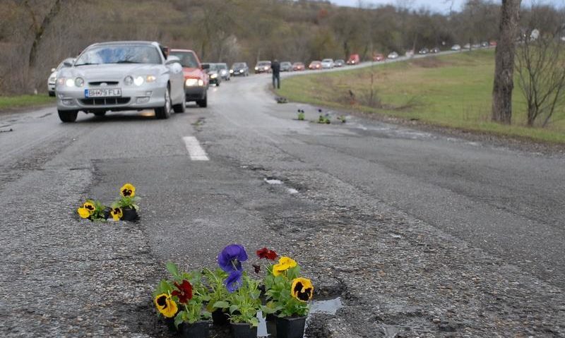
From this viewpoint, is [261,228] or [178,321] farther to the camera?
[261,228]

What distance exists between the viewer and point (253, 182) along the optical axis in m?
5.79

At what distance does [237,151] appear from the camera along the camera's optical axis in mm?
8016

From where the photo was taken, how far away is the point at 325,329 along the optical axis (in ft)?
8.14

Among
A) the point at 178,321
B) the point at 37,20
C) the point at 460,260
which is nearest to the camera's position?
the point at 178,321

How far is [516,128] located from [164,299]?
12655 millimetres

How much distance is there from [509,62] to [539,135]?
17.7 ft

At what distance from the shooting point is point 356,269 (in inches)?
127

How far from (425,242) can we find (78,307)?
2.06m

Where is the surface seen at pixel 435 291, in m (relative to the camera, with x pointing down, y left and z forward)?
(0.57, -0.71, 2.91)

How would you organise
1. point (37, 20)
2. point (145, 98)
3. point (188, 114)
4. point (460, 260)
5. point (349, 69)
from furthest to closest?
point (349, 69) > point (37, 20) > point (188, 114) > point (145, 98) > point (460, 260)

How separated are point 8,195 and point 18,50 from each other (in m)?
26.4

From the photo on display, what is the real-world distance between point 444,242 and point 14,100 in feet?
71.6

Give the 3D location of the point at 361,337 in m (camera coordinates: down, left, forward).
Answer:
(0.64, -0.30, 2.40)

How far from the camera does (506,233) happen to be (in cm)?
406

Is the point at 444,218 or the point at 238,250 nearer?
the point at 238,250

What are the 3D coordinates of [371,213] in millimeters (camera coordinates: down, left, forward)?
(322, -647, 4566)

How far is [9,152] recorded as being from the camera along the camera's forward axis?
7.81m

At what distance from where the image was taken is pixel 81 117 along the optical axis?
14289 mm

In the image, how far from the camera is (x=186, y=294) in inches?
93.1

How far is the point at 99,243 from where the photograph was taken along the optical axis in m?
3.60

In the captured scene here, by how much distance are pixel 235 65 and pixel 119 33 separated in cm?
2016

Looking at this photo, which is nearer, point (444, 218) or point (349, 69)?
point (444, 218)
